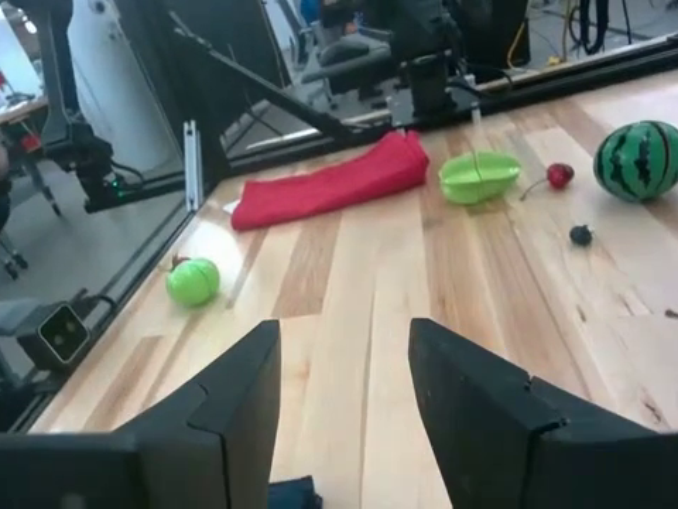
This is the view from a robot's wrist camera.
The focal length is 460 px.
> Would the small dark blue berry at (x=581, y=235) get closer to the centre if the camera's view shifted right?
yes
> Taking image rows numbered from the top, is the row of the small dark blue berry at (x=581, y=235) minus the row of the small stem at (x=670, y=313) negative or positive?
negative
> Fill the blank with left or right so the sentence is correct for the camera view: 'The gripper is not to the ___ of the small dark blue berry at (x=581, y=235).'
right
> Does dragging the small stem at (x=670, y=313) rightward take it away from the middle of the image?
yes
